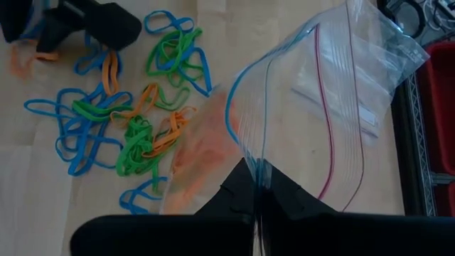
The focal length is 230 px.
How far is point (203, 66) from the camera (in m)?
0.32
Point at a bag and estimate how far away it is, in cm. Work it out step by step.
Location: (296, 112)
Opposite edges: (222, 84), (364, 160)
Size in the image = sqrt((364 - 222)^2 + (160 - 84)^2) = 161 px
Physical size ≈ 25.1 cm
Distance from the camera = focal length * physical size / size in the image = 230 * 25.1 / 161 = 35.9 cm
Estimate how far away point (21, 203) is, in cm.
23.8
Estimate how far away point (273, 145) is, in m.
0.33
